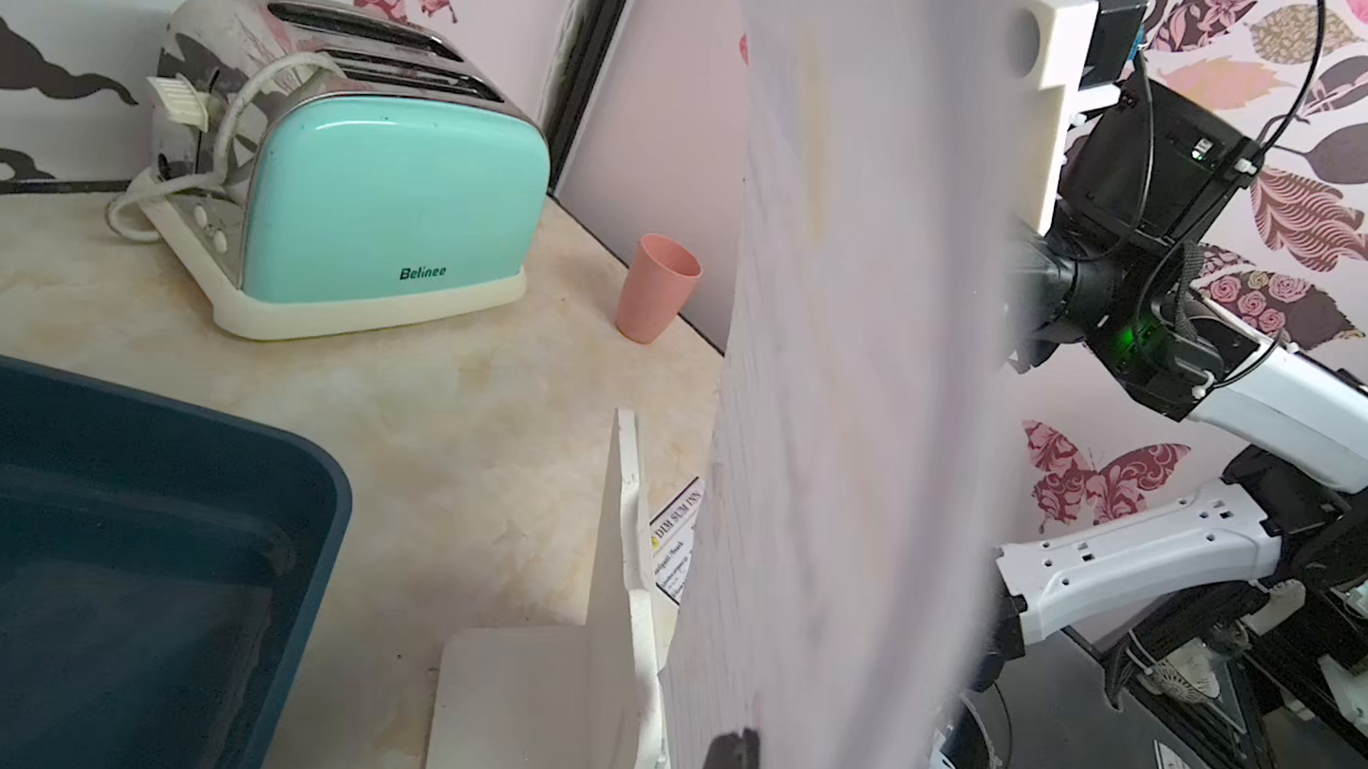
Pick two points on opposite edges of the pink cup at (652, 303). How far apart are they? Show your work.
Physical span ≈ 12.1 cm
Edges: (638, 341), (676, 241)
Span in the image = √((676 − 638)² + (341 − 241)²) = 107 px
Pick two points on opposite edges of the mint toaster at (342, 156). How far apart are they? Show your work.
Physical span ≈ 25.9 cm
Edges: (303, 335), (373, 15)
Span in the image = √((373 − 303)² + (335 − 15)²) = 328 px
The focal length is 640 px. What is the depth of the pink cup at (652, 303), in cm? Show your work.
Depth = focal length × physical span / span in the image = 640 × 12.1 / 107 = 72.4 cm
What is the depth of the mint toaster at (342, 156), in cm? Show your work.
Depth = focal length × physical span / span in the image = 640 × 25.9 / 328 = 50.5 cm
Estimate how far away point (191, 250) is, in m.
0.470
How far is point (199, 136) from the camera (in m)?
0.440
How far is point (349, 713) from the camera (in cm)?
35.9
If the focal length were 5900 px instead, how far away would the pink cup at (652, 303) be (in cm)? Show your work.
Depth = focal length × physical span / span in the image = 5900 × 12.1 / 107 = 667.2 cm
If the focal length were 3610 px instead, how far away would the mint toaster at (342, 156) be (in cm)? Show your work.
Depth = focal length × physical span / span in the image = 3610 × 25.9 / 328 = 285.1 cm
